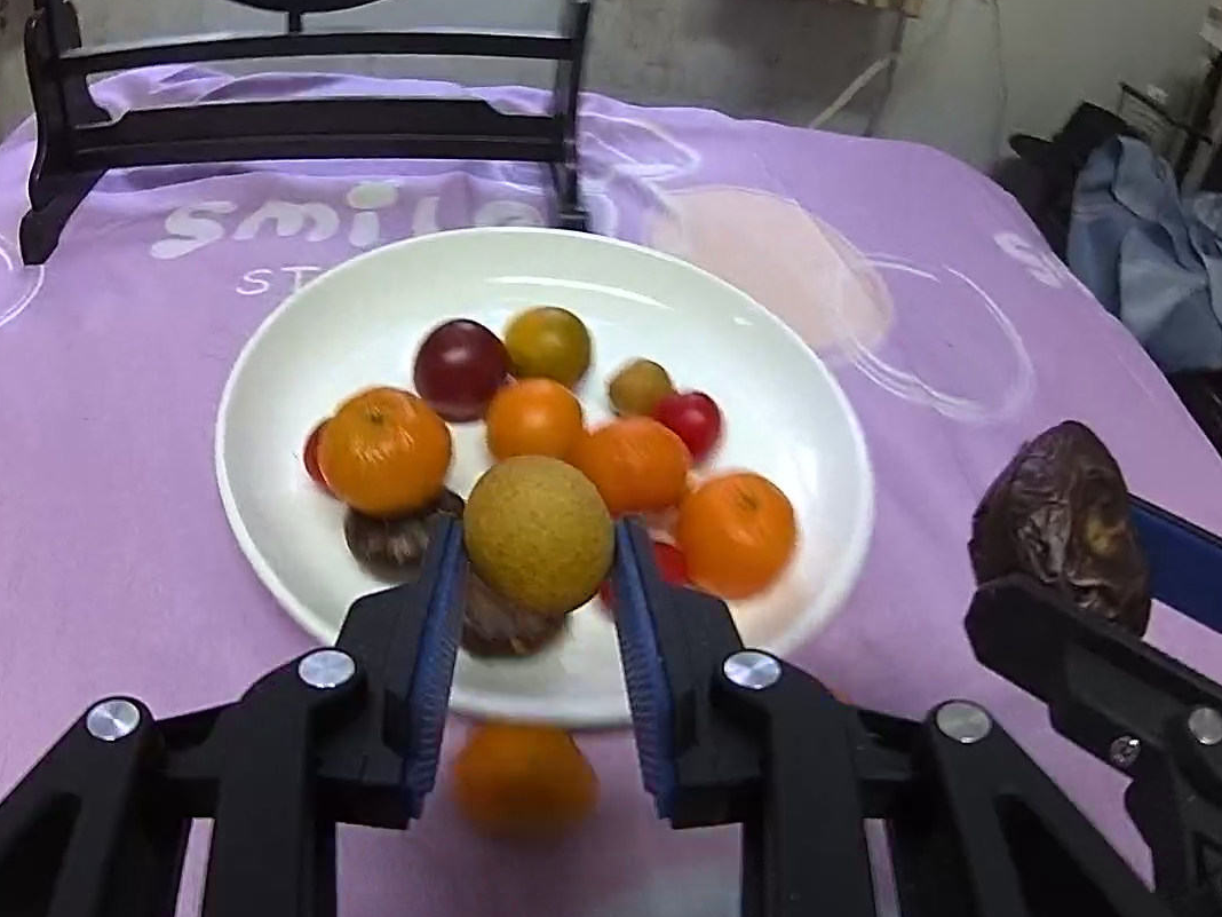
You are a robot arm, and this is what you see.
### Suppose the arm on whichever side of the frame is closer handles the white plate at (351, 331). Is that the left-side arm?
yes

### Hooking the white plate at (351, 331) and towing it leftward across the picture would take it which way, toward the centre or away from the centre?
away from the centre

